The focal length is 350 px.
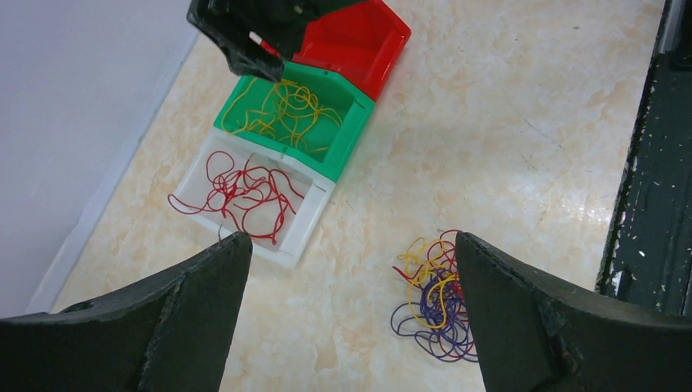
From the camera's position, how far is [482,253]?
0.388 ft

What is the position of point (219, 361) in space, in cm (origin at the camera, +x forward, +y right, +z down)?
(11.5, -4.4, 5.4)

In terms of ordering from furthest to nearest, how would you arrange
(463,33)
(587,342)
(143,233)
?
(143,233) > (463,33) > (587,342)

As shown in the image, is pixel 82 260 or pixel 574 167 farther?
pixel 82 260

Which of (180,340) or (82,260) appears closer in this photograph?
(180,340)

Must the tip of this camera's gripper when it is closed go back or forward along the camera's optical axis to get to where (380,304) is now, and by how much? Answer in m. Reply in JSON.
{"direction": "forward", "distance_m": 0.266}

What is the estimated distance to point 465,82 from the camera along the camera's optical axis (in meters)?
0.472

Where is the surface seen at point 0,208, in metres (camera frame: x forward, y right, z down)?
(0.502, -0.505, 0.018)

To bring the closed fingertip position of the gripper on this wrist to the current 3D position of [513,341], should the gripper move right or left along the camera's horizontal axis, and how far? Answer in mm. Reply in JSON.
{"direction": "right", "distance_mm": 44}

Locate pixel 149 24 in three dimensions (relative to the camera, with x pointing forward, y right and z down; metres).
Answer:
(0.611, -0.354, -0.300)

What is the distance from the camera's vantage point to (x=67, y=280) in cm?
57.3

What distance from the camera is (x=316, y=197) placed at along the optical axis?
44.2 centimetres

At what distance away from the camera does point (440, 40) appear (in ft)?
1.655

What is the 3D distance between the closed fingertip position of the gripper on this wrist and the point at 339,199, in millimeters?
325

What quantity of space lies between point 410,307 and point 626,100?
13.66 inches

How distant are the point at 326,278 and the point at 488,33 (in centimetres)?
39.9

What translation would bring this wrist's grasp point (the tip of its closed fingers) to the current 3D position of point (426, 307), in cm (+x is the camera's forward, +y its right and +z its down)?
(22.7, 8.0, 10.0)

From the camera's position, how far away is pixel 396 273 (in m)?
0.422

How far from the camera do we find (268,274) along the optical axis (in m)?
0.468

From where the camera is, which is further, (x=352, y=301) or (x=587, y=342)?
(x=352, y=301)

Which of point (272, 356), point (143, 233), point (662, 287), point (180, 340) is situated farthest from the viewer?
point (143, 233)

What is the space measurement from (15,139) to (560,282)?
0.673 meters

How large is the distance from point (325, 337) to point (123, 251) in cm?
36.6

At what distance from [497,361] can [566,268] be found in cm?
32.4

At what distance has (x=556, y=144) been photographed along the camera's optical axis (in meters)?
0.413

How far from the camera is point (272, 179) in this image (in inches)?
19.47
